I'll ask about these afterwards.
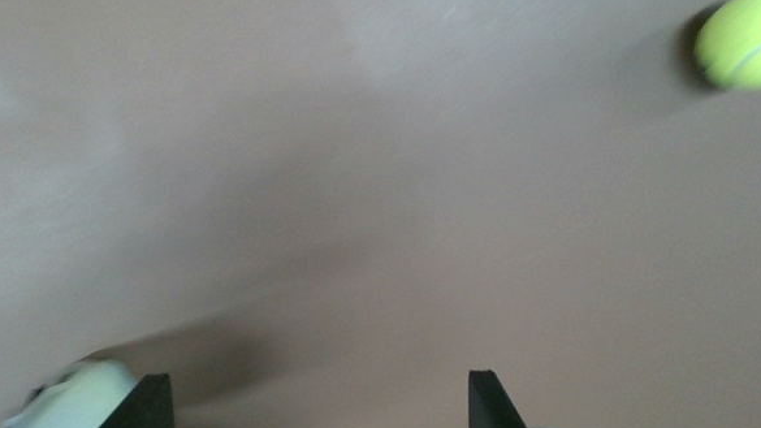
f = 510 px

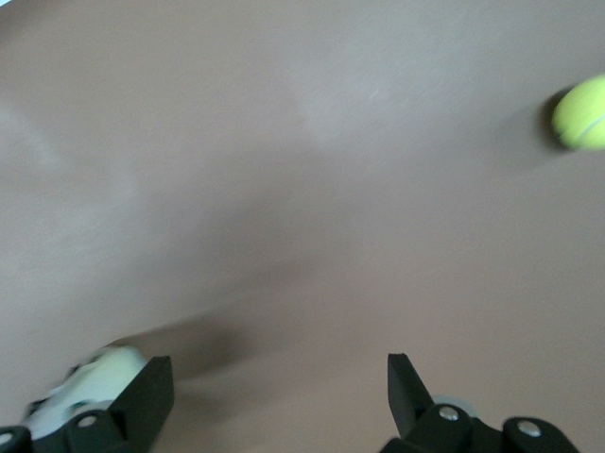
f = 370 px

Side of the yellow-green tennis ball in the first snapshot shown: right.
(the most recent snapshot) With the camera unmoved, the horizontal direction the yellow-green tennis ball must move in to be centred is left.
